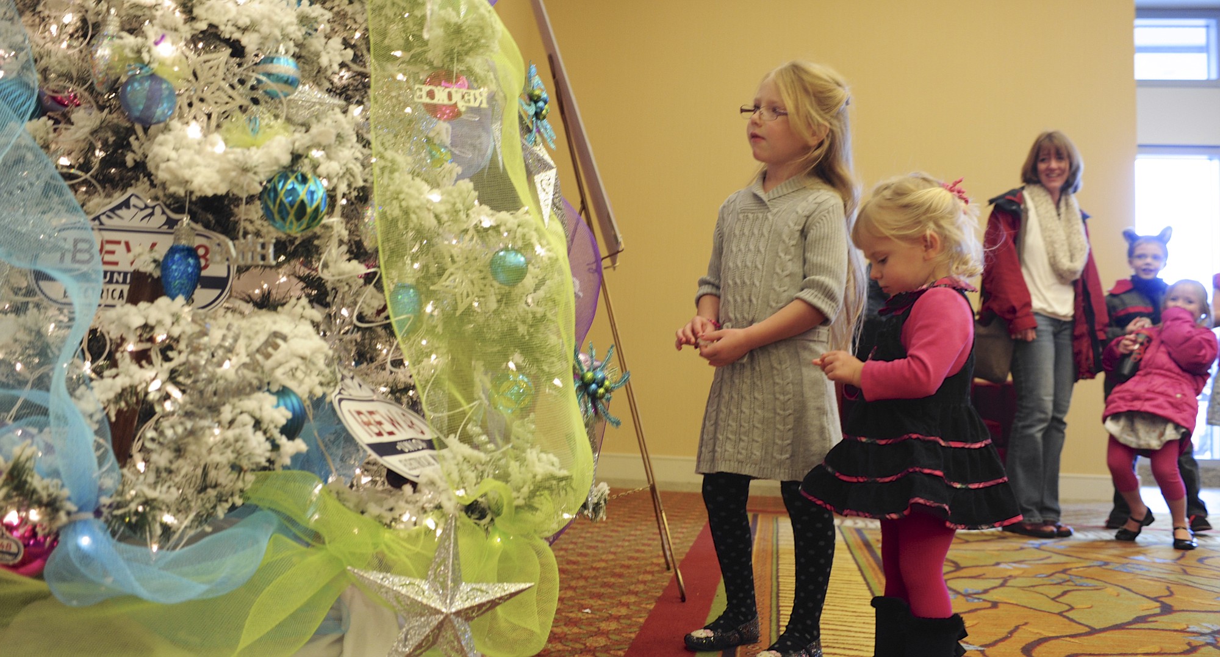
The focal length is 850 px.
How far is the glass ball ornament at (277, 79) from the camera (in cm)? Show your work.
Opposite edges: (255, 78), (300, 77)
Physical size ≈ 6.3 cm
Size in the image = √((300 − 255)² + (78 − 77)²) = 45 px
Distance from the camera = focal length × physical size ÷ size in the image = 850 × 6.3 ÷ 45 = 119.0 cm
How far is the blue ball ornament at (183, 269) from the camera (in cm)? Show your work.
Opposite edges: (187, 245), (187, 301)
Physical size ≈ 7.4 cm
Size in the image = 301 − 245 = 56 px
Distance from the camera = focal length × physical size ÷ size in the image = 850 × 7.4 ÷ 56 = 112.3 cm
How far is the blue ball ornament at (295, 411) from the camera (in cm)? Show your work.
Opposite edges: (283, 385), (294, 439)
Physical size ≈ 7.1 cm
Size in the image = √((294 − 283)² + (439 − 385)²) = 55 px
Distance from the camera = focal length × physical size ÷ size in the image = 850 × 7.1 ÷ 55 = 109.7 cm
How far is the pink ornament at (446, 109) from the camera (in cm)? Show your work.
Opposite edges: (446, 70), (446, 121)
Physical size ≈ 7.4 cm
Size in the image = 121 − 70 = 51 px
Distance from the camera = focal length × physical size ÷ size in the image = 850 × 7.4 ÷ 51 = 123.3 cm
